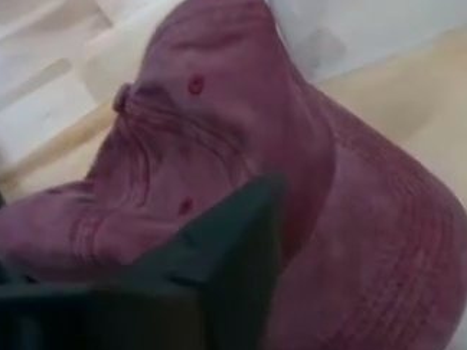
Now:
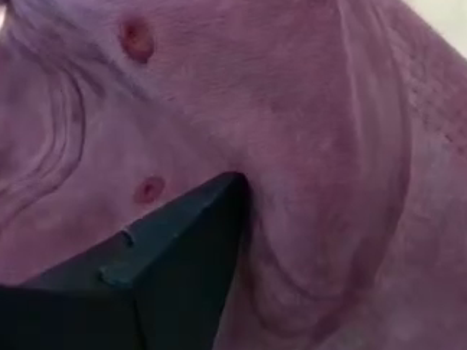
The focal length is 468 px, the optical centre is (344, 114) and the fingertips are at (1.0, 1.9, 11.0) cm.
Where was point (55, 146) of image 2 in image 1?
[130, 195]
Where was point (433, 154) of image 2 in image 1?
[349, 158]
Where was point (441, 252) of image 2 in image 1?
[358, 206]
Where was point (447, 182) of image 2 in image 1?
[359, 172]
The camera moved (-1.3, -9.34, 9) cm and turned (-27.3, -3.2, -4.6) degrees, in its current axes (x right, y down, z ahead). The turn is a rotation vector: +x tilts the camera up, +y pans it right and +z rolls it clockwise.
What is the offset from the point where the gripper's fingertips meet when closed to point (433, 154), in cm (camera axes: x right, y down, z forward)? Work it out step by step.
Match in image 1: (349, 158)
Lens distortion: small
With the camera's turn undone = (349, 158) rotated by (27.3, 3.2, 4.6) degrees = (383, -73)
Shift in y = -73 − 154 = -227 px
Pixels from centre = -73 − 114 = -187 px
Depth = (focal length × move down − pixels from centre × move ahead) ÷ shift = (468 × (-9.34) − (-187) × 9) ÷ (-227) = (-4371.12 − (-1683)) ÷ (-227) = -2688.12 ÷ (-227) = 11.8 cm
Right of the camera = (x − centre x) × depth ÷ focal length = (433 − 344) × 11.8 ÷ 468 = 2.2 cm
Down from the camera = (y − centre y) × depth ÷ focal length = (154 − 114) × 11.8 ÷ 468 = 1.0 cm
From the fingertips = (right, down, depth) − fingertips = (2.2, 1.0, 11.8) − (1.0, 1.9, 11.0) = (1.2, -0.9, 0.8) cm
Between the fingers? maybe
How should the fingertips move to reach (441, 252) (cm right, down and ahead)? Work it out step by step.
Match in image 1: (358, 206)
Lens distortion: small
With the camera's turn undone = (358, 206) rotated by (27.3, 3.2, 4.6) degrees = (387, -20)
Shift in y = -20 − 252 = -272 px
Pixels from centre = -20 − 114 = -134 px
Depth = (focal length × move down − pixels from centre × move ahead) ÷ shift = (468 × (-9.34) − (-134) × 9) ÷ (-272) = (-4371.12 − (-1206)) ÷ (-272) = -3165.12 ÷ (-272) = 11.6 cm
Right of the camera = (x − centre x) × depth ÷ focal length = (441 − 344) × 11.6 ÷ 468 = 2.4 cm
Down from the camera = (y − centre y) × depth ÷ focal length = (252 − 114) × 11.6 ÷ 468 = 3.4 cm
From the fingertips = (right, down, depth) − fingertips = (2.4, 3.4, 11.6) − (1.0, 1.9, 11.0) = (1.4, 1.5, 0.6) cm
Between the fingers? maybe
